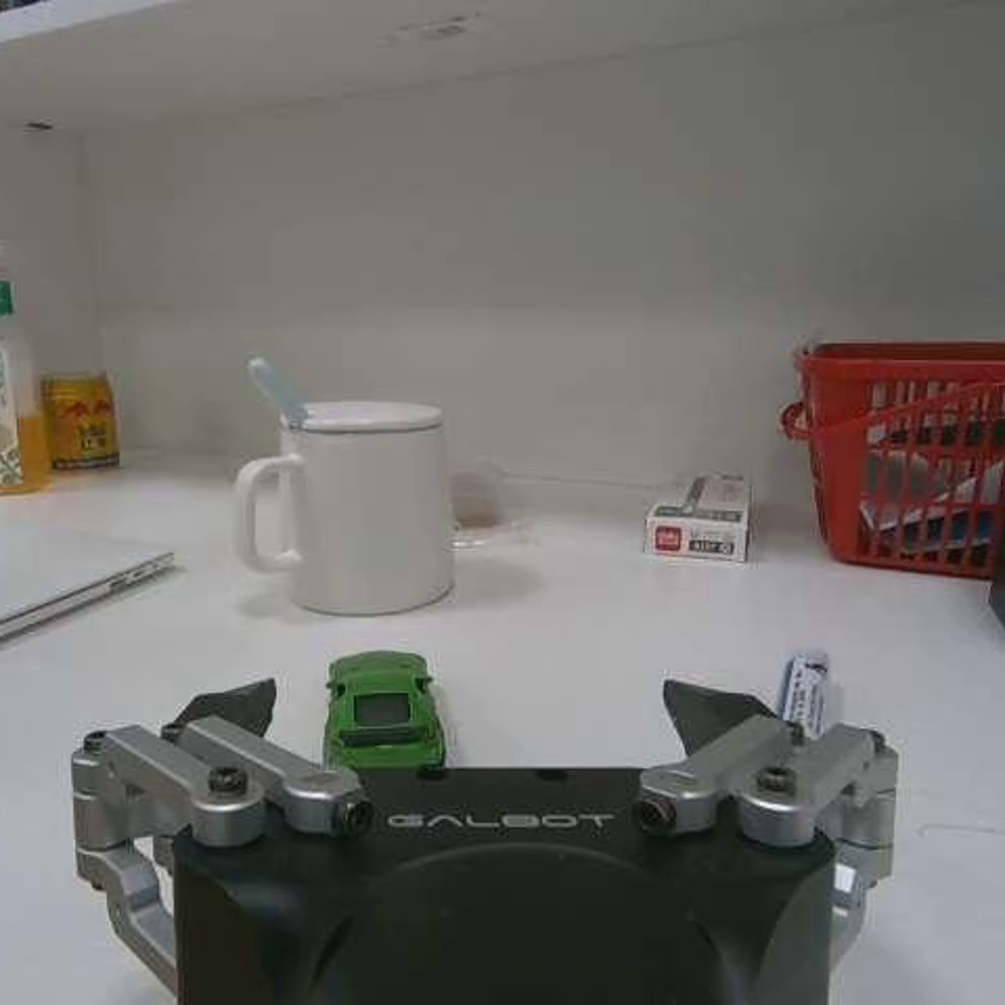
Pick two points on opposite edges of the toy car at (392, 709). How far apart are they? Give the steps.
Real size ≈ 3.6 cm
Edges: (329, 709), (434, 709)
Size in the image = 434 - 329 = 105 px
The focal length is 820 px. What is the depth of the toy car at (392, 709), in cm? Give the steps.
Distance = focal length · real size / size in the image = 820 · 3.6 / 105 = 28.1 cm
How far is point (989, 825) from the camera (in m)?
0.24
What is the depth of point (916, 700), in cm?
30.9
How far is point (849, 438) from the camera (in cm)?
43.4
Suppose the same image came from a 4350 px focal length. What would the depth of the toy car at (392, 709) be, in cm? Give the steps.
Distance = focal length · real size / size in the image = 4350 · 3.6 / 105 = 149.1 cm
